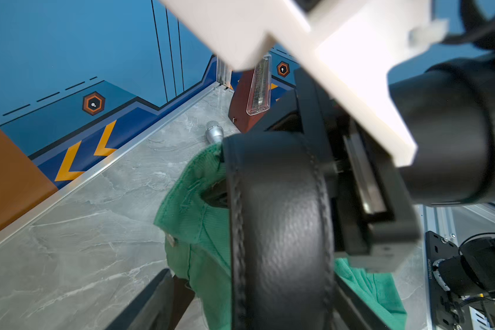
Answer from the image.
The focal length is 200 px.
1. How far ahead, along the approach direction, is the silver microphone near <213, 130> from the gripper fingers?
Approximately 43.4cm.
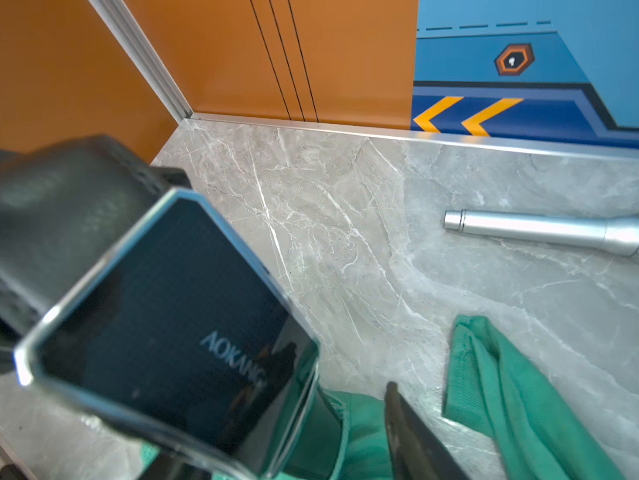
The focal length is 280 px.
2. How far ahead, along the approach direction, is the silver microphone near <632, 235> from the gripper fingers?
Approximately 23.5cm.
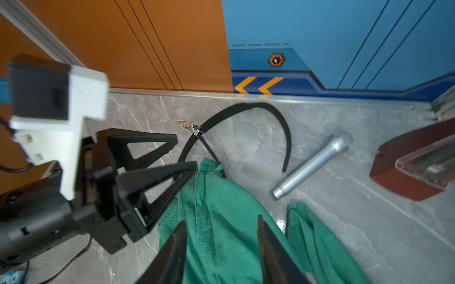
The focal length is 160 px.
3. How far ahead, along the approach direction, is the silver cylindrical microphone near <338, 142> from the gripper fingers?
Approximately 27.7cm.
